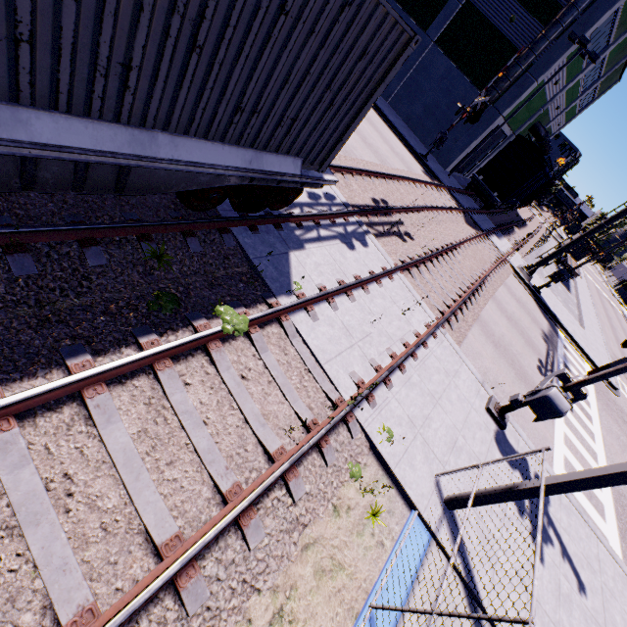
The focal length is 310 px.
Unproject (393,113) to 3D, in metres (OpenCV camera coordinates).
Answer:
(6.68, -16.76, 26.22)

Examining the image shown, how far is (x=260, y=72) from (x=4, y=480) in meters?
5.05

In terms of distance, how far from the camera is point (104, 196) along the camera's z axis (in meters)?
4.95

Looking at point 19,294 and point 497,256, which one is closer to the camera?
point 19,294

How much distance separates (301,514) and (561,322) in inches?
909

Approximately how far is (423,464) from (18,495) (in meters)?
5.75

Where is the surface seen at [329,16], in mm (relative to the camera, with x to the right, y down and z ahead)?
(199, -3660, 3859)

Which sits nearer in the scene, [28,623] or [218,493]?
[28,623]

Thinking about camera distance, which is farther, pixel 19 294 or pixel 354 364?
pixel 354 364

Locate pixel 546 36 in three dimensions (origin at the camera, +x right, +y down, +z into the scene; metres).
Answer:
(14.43, -17.16, 19.44)

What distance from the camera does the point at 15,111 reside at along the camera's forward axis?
2.79 m

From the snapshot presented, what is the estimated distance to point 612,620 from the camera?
671 cm

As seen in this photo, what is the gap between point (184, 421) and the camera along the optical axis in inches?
151

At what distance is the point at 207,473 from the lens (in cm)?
373

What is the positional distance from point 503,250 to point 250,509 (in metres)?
24.1

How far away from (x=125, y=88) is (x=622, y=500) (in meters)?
17.8

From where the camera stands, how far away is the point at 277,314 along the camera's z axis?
5652mm

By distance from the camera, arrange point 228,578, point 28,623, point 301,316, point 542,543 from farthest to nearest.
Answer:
point 542,543
point 301,316
point 228,578
point 28,623

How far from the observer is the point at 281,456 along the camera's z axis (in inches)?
167

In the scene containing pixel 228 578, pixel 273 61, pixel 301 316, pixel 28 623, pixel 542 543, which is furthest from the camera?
pixel 542 543

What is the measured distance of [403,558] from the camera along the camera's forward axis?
470 centimetres

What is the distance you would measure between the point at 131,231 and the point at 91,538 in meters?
3.91

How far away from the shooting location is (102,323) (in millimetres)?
3965
